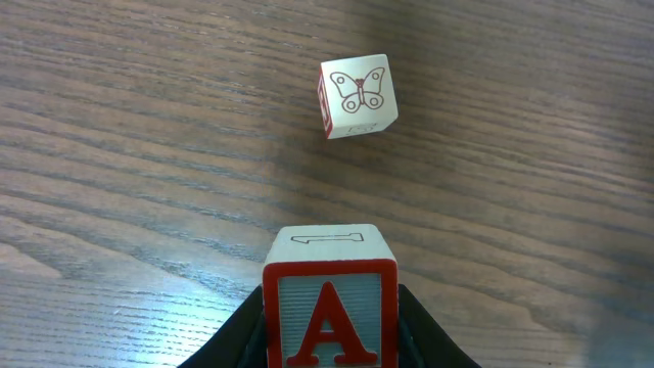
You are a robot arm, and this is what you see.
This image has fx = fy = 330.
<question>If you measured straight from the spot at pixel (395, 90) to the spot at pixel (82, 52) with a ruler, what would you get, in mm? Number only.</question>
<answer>161</answer>
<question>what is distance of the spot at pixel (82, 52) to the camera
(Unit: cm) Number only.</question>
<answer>16.4</answer>
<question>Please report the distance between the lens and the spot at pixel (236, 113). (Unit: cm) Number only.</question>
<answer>17.0</answer>
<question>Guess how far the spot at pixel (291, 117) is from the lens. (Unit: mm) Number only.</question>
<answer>173</answer>
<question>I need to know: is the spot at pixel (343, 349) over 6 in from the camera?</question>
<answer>no</answer>
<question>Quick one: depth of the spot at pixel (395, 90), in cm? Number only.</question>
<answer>18.0</answer>
